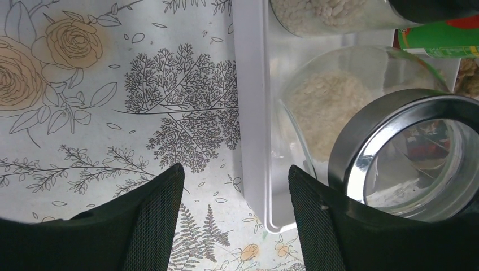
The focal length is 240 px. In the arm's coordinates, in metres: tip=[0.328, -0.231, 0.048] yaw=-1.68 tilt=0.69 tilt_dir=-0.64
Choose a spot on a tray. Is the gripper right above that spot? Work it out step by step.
Tray: at (266, 153)
Going straight down, the gripper lands at: (217, 148)
Gap right in the image: about 0.018 m
Gap up in the image: about 0.008 m (as if seen from straight overhead; perspective puts the point's pixel below the landing spot)
Image right, in the arm's axes = (cos(yaw), sin(yaw)) = (cos(-1.68), sin(-1.68)) = (-0.109, -0.994)
Image up, in the arm's axes = (-sin(yaw), cos(yaw)) = (0.994, -0.109)
Move = gap right * image right + gap up * image up = 0.018 * (-0.109, -0.994) + 0.008 * (0.994, -0.109) = (0.006, -0.019) m
New position = tip + move = (0.328, -0.231) + (0.006, -0.019) = (0.334, -0.250) m
Length of the move = sqrt(0.006^2 + (-0.019)^2) = 0.01992 m
Lined up (within 0.02 m)? 0.01992 < 0.02, so yes
